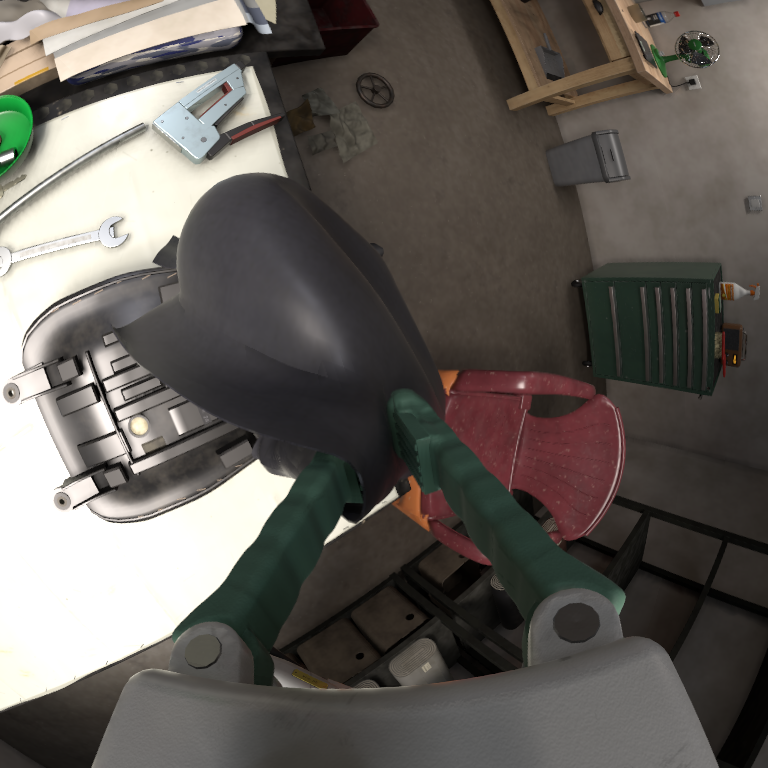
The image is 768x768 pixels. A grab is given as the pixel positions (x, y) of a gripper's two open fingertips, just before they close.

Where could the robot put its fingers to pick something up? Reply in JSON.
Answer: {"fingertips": [[195, 84], [241, 115]]}

